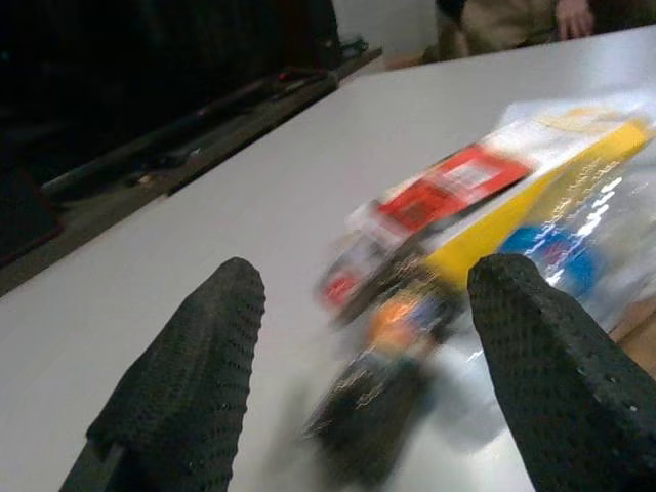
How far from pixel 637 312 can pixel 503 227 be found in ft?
0.308

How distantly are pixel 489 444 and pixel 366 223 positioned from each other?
14.7cm

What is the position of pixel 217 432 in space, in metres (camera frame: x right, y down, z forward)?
(-0.019, 0.031, 0.070)

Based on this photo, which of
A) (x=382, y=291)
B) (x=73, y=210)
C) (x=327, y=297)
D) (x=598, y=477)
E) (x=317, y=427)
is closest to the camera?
(x=598, y=477)

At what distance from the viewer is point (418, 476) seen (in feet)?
0.549

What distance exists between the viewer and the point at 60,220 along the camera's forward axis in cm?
81.9

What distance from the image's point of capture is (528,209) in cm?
23.7

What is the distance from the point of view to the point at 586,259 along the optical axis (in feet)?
0.586

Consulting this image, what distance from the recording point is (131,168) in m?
1.028

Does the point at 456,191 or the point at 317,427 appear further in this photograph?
the point at 456,191

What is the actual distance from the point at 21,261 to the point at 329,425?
2.641 ft

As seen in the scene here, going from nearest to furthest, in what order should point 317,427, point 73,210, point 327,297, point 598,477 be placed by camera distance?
1. point 598,477
2. point 317,427
3. point 327,297
4. point 73,210

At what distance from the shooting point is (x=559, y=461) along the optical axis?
0.216 feet

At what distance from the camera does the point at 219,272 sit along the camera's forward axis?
92 mm

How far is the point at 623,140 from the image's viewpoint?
0.791 feet

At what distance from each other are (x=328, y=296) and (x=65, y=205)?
0.885 meters

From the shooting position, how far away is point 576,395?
61 mm

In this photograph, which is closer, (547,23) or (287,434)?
(287,434)

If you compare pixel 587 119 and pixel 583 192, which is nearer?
pixel 583 192

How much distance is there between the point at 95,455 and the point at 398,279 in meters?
0.164

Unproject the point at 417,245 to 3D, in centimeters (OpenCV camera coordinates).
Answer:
(5.1, -0.2, 24.2)

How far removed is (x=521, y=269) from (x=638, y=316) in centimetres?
10.7

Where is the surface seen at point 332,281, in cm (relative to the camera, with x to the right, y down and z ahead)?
(0.2, 2.1, 27.3)
